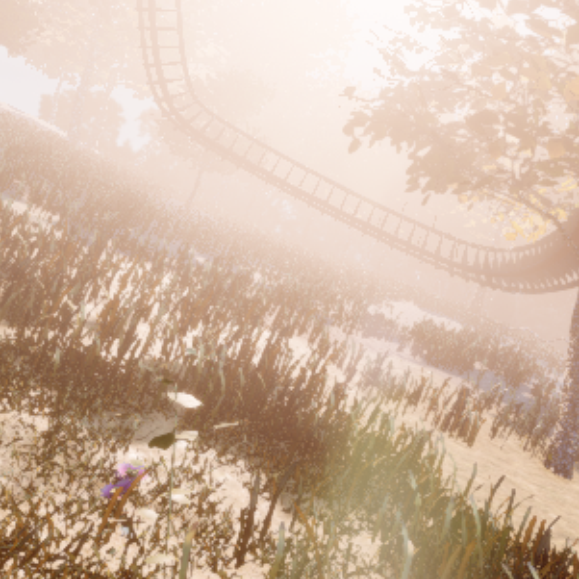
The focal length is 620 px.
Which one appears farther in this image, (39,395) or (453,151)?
(453,151)

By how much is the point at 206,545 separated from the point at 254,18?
66649mm

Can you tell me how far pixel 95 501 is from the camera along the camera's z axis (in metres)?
8.31

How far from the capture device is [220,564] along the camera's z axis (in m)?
8.02

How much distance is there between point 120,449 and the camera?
385 inches

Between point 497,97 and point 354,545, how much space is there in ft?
32.3

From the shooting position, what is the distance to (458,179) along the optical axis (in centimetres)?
1724

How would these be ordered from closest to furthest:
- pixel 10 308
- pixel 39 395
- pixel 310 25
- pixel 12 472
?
pixel 12 472
pixel 39 395
pixel 10 308
pixel 310 25

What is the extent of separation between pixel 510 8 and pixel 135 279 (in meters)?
12.9

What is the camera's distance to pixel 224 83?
149 feet

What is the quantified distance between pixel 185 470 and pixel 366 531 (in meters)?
2.97

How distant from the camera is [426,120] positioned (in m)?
17.1

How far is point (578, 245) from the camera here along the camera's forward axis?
62.2 ft

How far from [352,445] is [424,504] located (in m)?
2.23

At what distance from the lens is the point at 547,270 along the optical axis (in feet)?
77.0

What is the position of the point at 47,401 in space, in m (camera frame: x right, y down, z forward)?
(-3.72, 1.71, 10.56)

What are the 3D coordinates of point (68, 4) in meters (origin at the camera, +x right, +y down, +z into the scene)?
(-18.71, -25.05, 55.30)

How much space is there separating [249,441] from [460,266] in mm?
23951

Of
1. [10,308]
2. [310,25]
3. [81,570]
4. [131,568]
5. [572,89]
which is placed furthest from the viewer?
[310,25]

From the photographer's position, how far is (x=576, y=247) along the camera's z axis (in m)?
17.2

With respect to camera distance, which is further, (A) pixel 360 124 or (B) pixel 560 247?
(B) pixel 560 247

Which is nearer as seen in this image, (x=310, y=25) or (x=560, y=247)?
(x=560, y=247)

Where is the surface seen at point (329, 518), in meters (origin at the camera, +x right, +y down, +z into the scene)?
(0.71, 3.48, 9.74)
